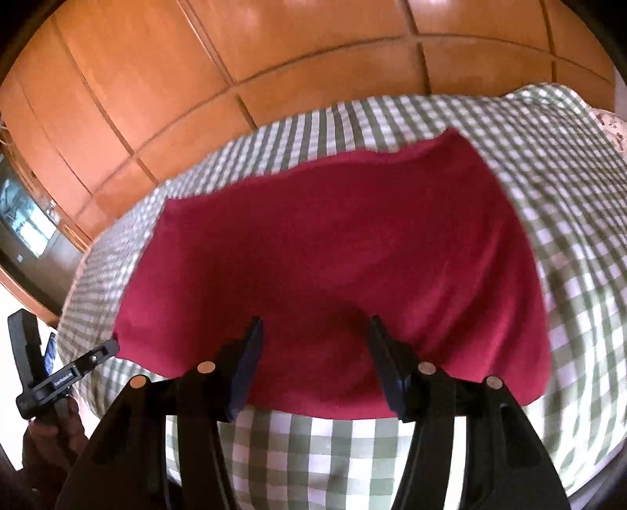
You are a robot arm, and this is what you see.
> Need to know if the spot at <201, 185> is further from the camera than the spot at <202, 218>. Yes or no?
Yes.
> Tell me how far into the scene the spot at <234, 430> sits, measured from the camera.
15.5 centimeters.
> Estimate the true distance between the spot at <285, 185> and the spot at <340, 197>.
7.3 centimeters.
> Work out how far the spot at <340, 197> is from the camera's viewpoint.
21.8 centimeters.
